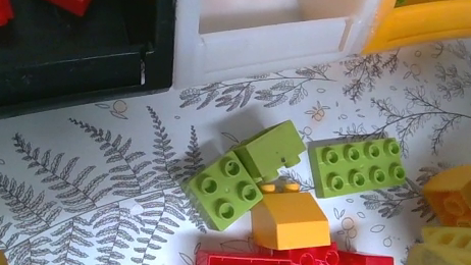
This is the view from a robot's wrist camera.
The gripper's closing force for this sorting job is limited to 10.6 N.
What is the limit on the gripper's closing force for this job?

The closing force is limited to 10.6 N.

In the real world, how wide is the orange-yellow brick at <288, 219>? Reply in plain English.

About 4.0 cm.

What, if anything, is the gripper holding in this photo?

No gripper can be seen in the photo, and nothing appears to be held.

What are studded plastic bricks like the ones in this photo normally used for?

They are toys that are snapped together to build things.

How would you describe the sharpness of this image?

Slightly soft and low resolution

